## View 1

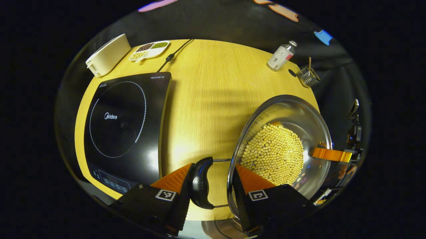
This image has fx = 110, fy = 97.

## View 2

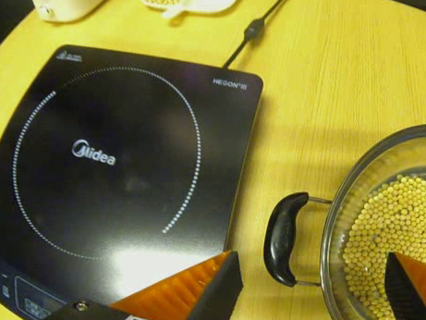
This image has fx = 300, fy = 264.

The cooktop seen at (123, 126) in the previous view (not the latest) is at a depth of 0.16 m.
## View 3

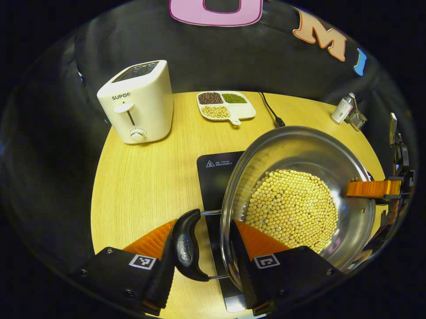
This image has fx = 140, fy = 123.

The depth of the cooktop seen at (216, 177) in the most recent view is 0.19 m.
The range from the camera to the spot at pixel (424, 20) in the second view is 0.37 m.
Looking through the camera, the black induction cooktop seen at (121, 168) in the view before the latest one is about 0.25 m away.
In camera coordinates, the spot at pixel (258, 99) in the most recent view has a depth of 0.43 m.
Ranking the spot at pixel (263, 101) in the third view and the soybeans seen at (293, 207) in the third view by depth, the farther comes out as the spot at pixel (263, 101) in the third view.
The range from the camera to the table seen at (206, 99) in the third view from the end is 0.25 m.
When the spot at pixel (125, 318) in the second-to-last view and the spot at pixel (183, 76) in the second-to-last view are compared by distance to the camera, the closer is the spot at pixel (125, 318) in the second-to-last view.
